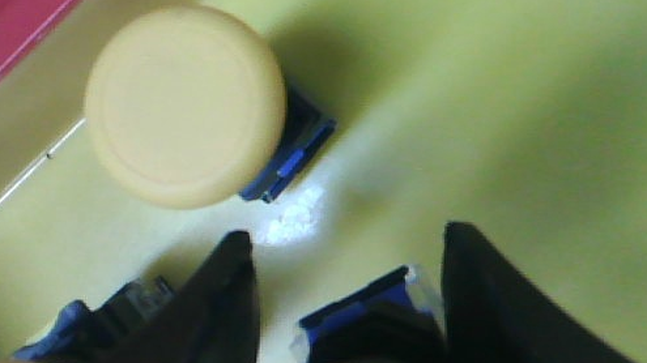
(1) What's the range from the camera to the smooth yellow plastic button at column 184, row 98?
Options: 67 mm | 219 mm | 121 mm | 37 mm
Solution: 121 mm
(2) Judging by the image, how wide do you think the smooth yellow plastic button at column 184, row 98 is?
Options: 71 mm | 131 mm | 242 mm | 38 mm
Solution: 38 mm
